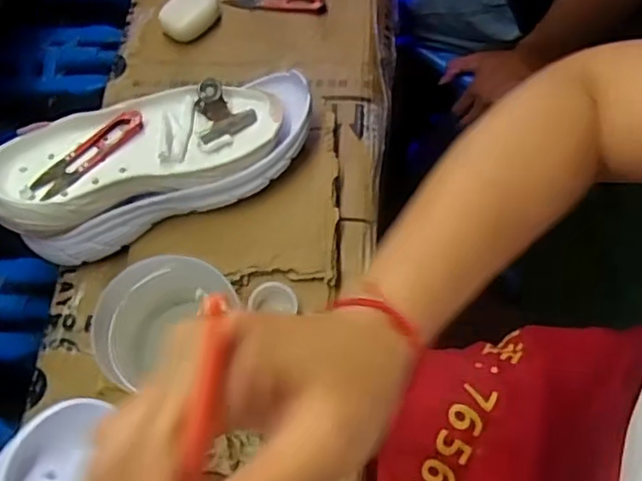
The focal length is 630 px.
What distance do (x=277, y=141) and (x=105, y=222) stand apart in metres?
0.147

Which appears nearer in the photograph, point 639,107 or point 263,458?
point 263,458

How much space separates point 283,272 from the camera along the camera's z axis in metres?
0.493

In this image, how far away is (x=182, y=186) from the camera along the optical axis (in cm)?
48.7

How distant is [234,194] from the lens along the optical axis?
0.505m

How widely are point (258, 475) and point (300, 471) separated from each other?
0.038 feet

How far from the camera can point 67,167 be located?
476 millimetres

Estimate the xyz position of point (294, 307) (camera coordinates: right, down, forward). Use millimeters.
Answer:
(-20, 51, 477)

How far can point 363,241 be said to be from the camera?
515 millimetres

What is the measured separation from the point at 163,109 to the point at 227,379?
375mm

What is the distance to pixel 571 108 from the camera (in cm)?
31.6

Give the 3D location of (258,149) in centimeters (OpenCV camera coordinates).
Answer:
(-4.9, -7.2, 49.6)

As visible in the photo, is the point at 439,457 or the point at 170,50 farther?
the point at 170,50

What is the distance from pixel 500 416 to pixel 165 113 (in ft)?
1.164

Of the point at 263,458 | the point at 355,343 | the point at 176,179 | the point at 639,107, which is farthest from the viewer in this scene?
the point at 176,179

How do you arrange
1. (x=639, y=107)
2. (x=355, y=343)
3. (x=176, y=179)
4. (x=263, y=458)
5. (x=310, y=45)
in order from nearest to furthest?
1. (x=263, y=458)
2. (x=355, y=343)
3. (x=639, y=107)
4. (x=176, y=179)
5. (x=310, y=45)

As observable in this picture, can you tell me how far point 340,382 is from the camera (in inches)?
7.65

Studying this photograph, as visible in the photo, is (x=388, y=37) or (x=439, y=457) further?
(x=388, y=37)

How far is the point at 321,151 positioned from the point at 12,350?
31.2 cm

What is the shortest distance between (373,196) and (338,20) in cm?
19.8

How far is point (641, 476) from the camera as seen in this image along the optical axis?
0.270 m

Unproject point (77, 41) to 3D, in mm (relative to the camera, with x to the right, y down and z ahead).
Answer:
(-265, -217, 683)

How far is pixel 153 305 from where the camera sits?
1.440 feet
